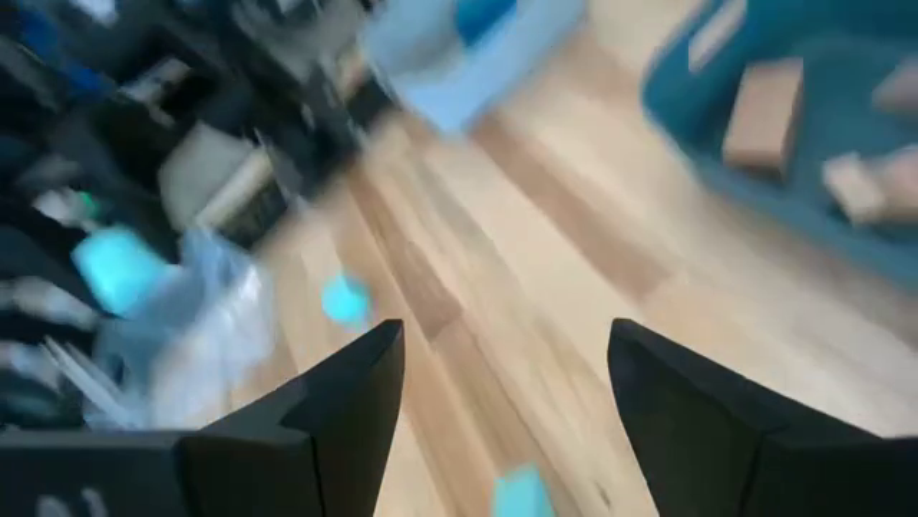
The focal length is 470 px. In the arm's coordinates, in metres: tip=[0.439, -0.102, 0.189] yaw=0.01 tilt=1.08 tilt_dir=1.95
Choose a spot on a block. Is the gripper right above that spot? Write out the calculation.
Block: at (760, 131)
Where the gripper would land: (690, 470)
Offset right in the image ≈ 0.089 m
Offset up in the image ≈ 0.160 m
Image right, in the arm's axes = (cos(yaw), sin(yaw)) = (cos(0.01), sin(0.01)) = (1.000, 0.010)
Image up, in the arm's axes = (-sin(yaw), cos(yaw)) = (-0.010, 1.000)
Move = offset right · image right + offset up · image up = 0.089 · (1.000, 0.010) + 0.160 · (-0.010, 1.000) = (0.087, 0.161) m
New position = tip + move = (0.439, -0.102) + (0.087, 0.161) = (0.526, 0.059) m
Length of the move = √(0.087² + 0.161²) = 0.183 m
Lined up (within 0.02 m)? 0.183 ≥ 0.02, so no
